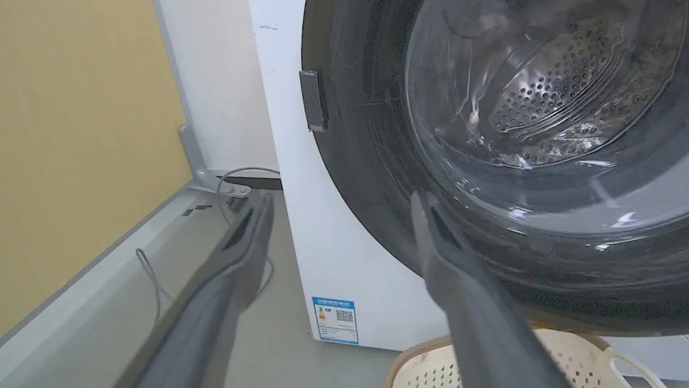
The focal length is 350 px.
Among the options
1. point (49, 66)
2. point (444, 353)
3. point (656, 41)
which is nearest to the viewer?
point (656, 41)

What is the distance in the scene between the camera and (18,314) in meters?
0.653

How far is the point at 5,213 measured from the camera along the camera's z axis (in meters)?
0.610

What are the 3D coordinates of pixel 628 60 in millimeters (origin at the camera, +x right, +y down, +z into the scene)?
(281, -131, 324)

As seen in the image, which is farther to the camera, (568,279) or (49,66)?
(49,66)

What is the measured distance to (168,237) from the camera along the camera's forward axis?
984 mm

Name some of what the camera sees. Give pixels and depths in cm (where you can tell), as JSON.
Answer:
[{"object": "glass", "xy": [560, 75]}, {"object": "yellow wall", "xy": [3, 147], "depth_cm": 59.4}]

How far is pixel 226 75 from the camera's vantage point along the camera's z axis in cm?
94.3

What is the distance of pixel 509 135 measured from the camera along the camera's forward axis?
15.30 inches

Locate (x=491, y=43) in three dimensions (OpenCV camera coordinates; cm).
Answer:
(14.9, -15.2, 34.2)

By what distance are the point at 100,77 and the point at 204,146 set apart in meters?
0.373

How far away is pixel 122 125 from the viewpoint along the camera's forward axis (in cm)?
82.4

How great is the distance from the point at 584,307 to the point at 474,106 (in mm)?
248

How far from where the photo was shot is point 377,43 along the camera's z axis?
31.8 cm

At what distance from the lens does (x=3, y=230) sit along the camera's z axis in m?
0.612

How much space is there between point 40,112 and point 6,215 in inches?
7.86

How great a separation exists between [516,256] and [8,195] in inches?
32.79

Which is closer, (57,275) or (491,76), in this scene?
(491,76)
